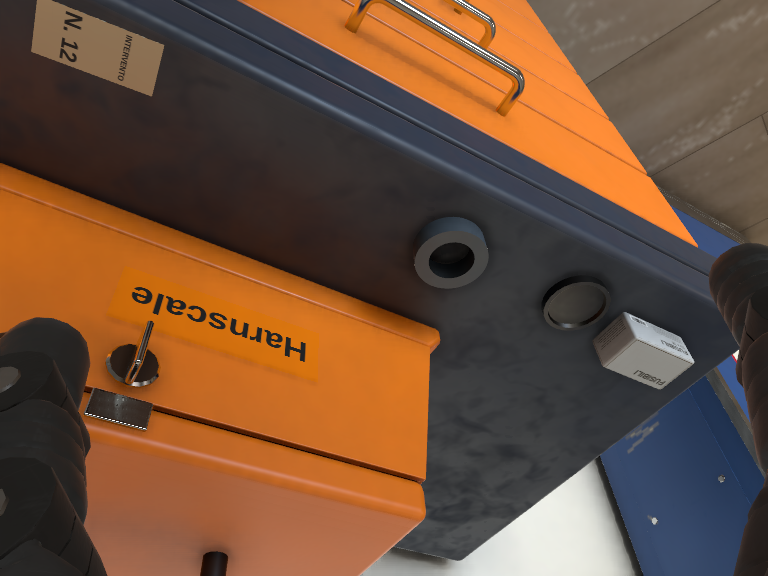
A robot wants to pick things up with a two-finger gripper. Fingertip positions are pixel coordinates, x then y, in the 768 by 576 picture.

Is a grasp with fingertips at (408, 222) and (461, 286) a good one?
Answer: Yes

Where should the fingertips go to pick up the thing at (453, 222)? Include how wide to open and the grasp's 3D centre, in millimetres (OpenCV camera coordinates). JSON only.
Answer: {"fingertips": [[399, 248], [498, 236]], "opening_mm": 65, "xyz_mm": [43, -30, 416]}

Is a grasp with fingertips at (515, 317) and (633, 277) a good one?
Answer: Yes

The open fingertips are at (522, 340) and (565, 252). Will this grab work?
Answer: No

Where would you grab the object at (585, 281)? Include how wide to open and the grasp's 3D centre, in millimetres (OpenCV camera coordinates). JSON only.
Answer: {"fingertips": [[528, 317], [622, 282]], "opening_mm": 70, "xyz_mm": [138, 9, 460]}

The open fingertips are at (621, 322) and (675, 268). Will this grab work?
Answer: No

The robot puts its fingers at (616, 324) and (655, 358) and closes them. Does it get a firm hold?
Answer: No

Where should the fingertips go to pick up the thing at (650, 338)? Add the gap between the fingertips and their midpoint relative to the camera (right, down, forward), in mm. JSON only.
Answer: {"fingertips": [[586, 364], [693, 319]], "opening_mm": 85, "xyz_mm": [195, 42, 487]}

